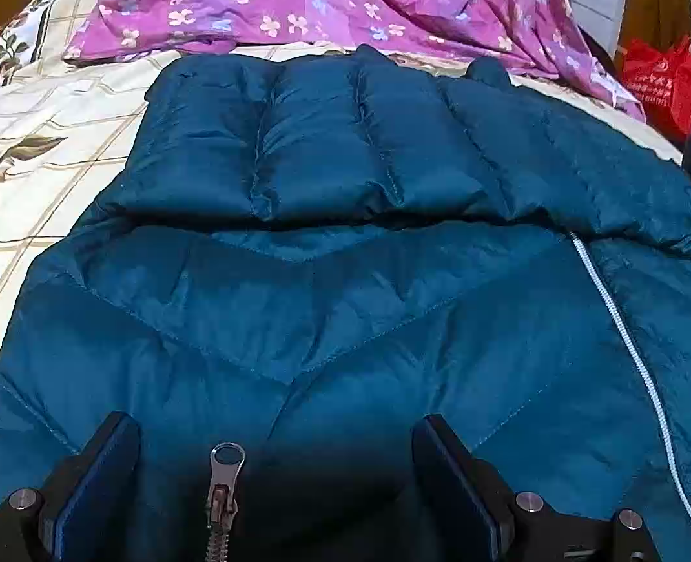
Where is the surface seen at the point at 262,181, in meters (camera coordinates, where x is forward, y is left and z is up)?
(0.174, 0.036, 0.045)

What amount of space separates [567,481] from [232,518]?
101mm

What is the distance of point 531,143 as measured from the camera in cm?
21.5

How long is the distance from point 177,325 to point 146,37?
615mm

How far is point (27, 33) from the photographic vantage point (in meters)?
0.528

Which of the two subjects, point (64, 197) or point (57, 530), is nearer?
point (57, 530)

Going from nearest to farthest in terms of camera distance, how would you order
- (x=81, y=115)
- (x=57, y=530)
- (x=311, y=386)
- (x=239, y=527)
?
(x=57, y=530), (x=239, y=527), (x=311, y=386), (x=81, y=115)

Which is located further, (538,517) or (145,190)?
(145,190)

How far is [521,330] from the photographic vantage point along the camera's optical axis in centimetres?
14.2

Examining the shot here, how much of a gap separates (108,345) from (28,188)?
0.711ft

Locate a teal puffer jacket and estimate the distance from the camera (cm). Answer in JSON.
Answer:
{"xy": [346, 298], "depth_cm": 14.5}

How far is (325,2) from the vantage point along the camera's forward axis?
2.106 feet

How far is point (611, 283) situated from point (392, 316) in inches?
5.10

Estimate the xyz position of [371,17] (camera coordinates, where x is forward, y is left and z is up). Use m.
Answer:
(0.740, -0.082, 0.581)

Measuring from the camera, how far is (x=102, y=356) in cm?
11.3

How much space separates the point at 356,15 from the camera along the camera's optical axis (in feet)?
2.328

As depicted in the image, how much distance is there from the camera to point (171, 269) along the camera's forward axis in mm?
144

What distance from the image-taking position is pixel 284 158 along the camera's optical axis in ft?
0.615
